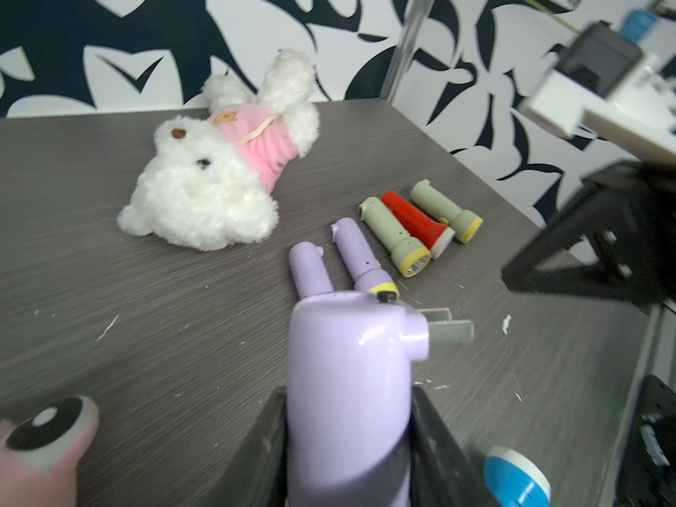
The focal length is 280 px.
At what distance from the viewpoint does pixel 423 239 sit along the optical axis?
1.295 ft

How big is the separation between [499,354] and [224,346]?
1.045ft

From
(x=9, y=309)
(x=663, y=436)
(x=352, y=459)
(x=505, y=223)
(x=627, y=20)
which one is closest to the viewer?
(x=352, y=459)

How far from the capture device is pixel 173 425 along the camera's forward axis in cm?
22.6

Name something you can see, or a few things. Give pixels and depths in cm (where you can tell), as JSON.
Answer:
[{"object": "purple flashlight", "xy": [352, 352], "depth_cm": 7.2}, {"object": "plug", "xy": [451, 330]}]

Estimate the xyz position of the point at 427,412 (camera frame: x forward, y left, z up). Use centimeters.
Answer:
(8.2, -2.6, -4.2)

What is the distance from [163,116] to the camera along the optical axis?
45.6 centimetres

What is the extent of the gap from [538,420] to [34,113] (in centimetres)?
73.4

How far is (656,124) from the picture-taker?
0.444 ft

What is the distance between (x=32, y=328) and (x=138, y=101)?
1.210ft

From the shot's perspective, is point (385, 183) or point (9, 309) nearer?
point (9, 309)

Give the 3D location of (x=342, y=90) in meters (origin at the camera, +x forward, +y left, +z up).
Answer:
(0.700, -0.012, 0.385)

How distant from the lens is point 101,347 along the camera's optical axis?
9.60 inches

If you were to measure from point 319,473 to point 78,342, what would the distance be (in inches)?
10.62

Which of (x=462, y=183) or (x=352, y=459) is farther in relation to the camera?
(x=462, y=183)

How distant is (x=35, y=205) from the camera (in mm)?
304

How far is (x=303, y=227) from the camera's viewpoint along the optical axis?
0.390 m

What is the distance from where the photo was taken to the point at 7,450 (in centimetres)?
14.5
